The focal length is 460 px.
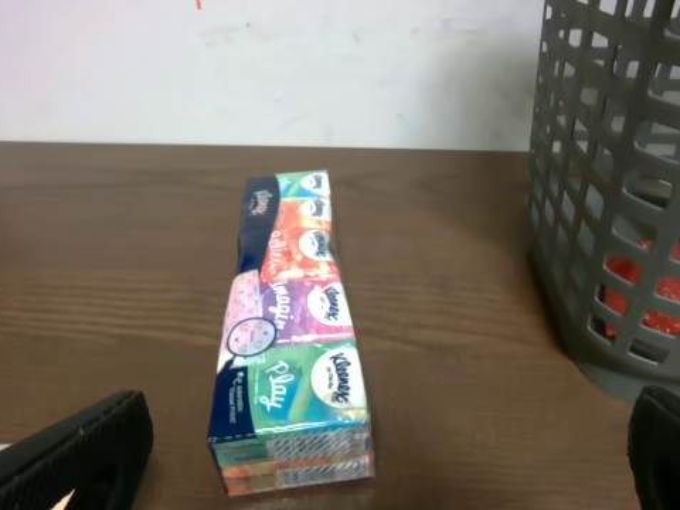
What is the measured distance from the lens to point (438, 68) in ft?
1.770

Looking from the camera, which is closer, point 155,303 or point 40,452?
point 40,452

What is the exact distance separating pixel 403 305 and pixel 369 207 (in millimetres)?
154

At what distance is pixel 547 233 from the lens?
1.077 ft

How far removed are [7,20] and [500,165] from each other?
1.991 ft

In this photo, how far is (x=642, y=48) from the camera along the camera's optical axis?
17.7 centimetres

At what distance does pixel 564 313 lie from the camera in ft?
0.975

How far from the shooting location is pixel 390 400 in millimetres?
280

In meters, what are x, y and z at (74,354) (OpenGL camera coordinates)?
(-0.179, -0.067, -0.319)

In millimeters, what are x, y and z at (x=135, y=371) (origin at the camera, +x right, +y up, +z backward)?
(-132, -76, -304)

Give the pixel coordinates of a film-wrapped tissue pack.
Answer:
(289, 353)

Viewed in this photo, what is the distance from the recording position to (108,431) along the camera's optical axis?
0.087 metres

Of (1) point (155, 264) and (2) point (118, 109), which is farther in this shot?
(2) point (118, 109)

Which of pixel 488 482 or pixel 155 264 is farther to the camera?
pixel 155 264

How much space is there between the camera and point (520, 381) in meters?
0.287

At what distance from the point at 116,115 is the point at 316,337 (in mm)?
507

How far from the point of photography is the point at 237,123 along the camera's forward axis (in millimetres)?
602

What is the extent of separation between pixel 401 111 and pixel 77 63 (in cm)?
40.1
